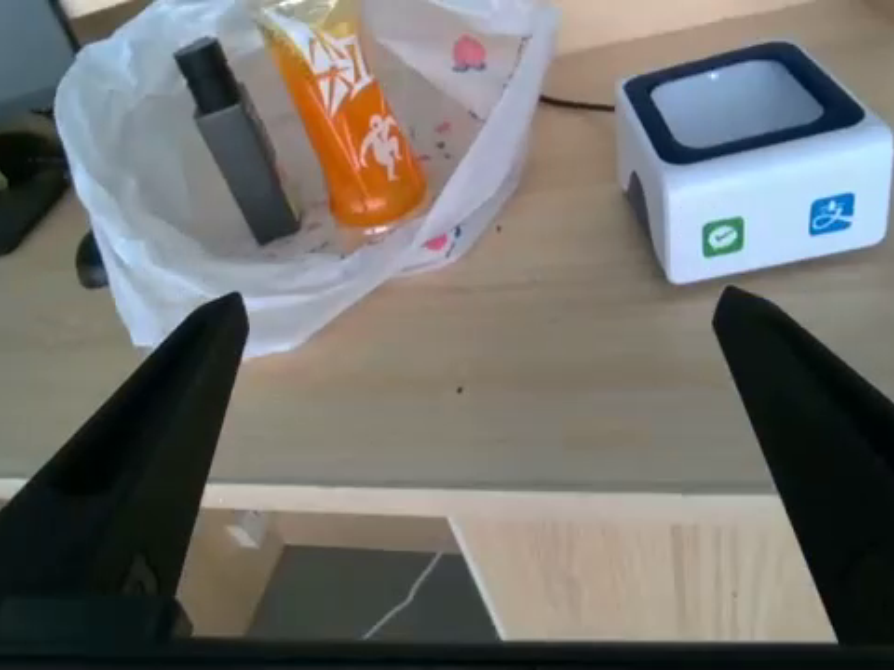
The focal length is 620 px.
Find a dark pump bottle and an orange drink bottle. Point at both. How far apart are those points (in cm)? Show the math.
Dark pump bottle: at (230, 151), depth ~ 42.4 cm
Orange drink bottle: at (343, 112), depth ~ 35.5 cm
Difference in the image plane ~ 9.0 cm
Depth difference = 42.4 - 35.5 = 6.9 cm
Distance = sqrt(difference in the image plane**2 + depth difference**2) = sqrt(9.0**2 + 6.9**2) = 11.3 cm
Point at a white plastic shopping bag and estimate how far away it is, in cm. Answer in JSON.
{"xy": [166, 280], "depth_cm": 35.7}
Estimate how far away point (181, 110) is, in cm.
45.2
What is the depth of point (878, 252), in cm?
30.5
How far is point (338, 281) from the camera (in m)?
0.355
